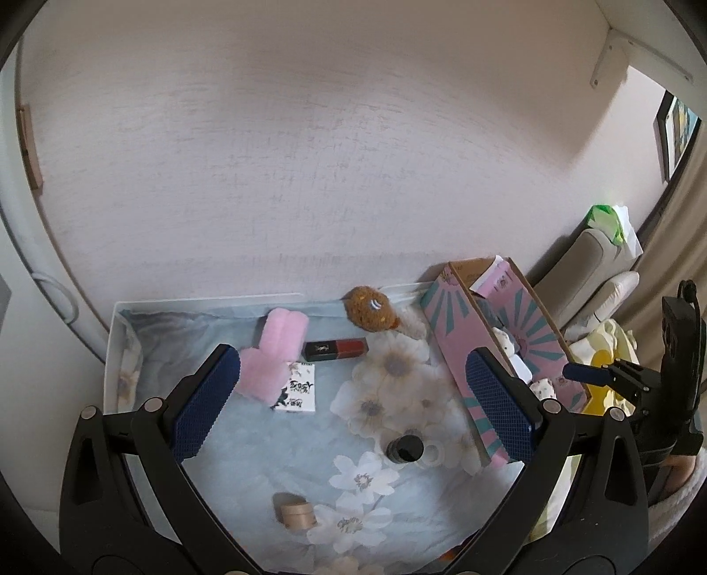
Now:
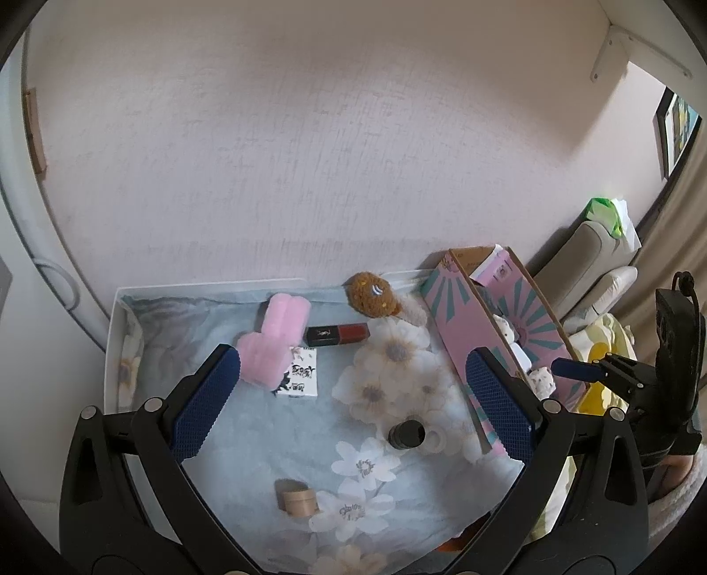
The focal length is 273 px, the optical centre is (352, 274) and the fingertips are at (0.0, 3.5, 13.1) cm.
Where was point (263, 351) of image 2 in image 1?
[261, 367]
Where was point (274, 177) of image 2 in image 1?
[270, 193]
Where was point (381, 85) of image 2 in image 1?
[378, 99]
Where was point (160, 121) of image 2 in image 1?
[152, 138]
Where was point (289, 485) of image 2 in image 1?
[287, 499]
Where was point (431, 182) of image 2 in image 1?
[430, 195]
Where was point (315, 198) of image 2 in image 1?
[312, 214]
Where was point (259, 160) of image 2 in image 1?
[254, 177]
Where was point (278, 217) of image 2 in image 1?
[274, 233]
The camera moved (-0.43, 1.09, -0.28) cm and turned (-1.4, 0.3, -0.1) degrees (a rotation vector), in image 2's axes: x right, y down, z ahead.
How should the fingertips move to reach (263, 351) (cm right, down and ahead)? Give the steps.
Same point in image 1: (261, 367)
Lens distortion: small
Without the rotation = (261, 367) rotated by (1.4, -0.3, 0.1) degrees = (260, 360)
Parallax in y = 360 - 351 = 9 px, too small to triangulate
Depth ≈ 28.3 cm
Right of the camera ≈ -9.8 cm
Down from the camera ≈ 8.5 cm
Offset = (right, down, depth) - fingertips = (-9.8, 8.5, 28.3) - (0.0, 3.5, 13.1) = (-9.8, 5.0, 15.2) cm
Would closing now pinch that exact spot? no
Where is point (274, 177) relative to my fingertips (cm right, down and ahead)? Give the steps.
Same point in image 1: (270, 193)
Lens distortion: small
Without the rotation = (270, 193) rotated by (1.4, -0.3, 0.1) degrees = (268, 185)
Parallax in y = 185 - 177 = 8 px, too small to triangulate
Depth ≈ 23.9 cm
Right of the camera ≈ -7.3 cm
Down from the camera ≈ -9.2 cm
Offset = (right, down, depth) - fingertips = (-7.3, -9.2, 23.9) - (0.0, 3.5, 13.1) = (-7.3, -12.7, 10.8) cm
Would closing now pinch that exact spot? no
